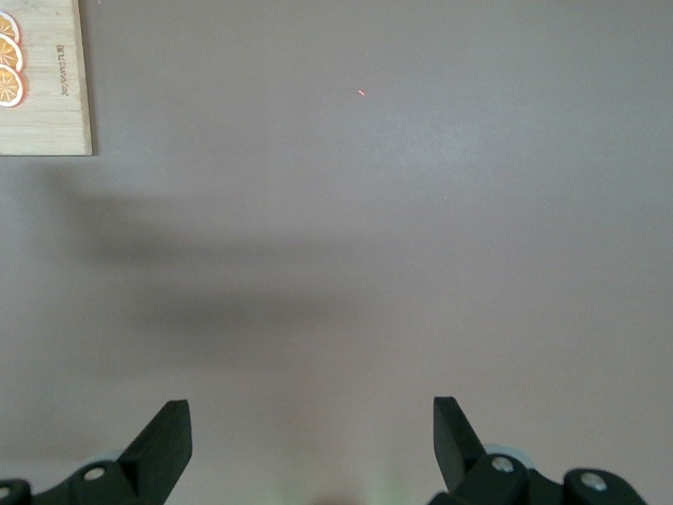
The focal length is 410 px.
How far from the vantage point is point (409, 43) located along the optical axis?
0.578 m

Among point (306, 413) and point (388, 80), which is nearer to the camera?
point (388, 80)

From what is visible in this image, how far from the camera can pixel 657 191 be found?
1.929ft

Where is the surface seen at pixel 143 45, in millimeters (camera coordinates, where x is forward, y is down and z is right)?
(603, -303, -282)

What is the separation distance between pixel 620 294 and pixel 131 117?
2.570 ft

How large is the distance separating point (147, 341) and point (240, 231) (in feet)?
0.806

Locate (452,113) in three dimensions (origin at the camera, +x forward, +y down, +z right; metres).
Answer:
(0.590, -0.199, 0.166)

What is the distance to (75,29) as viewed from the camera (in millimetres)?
597

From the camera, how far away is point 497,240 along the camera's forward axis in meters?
0.615

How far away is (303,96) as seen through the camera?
1.969 feet

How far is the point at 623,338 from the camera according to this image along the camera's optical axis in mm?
626

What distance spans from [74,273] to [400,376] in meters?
0.552

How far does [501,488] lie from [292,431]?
653 millimetres

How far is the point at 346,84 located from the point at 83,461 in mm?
776

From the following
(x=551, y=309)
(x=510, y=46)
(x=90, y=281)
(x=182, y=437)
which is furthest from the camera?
(x=90, y=281)

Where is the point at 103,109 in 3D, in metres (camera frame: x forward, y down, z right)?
(0.622, -0.216, -0.352)

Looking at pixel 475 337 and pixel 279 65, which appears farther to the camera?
pixel 475 337

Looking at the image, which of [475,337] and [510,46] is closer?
[510,46]

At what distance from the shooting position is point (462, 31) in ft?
1.874

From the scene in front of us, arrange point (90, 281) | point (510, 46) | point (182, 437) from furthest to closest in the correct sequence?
point (90, 281) → point (510, 46) → point (182, 437)

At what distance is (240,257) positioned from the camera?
646mm

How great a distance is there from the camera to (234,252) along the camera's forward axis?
0.645 m

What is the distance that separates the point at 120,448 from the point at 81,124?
1.783 feet
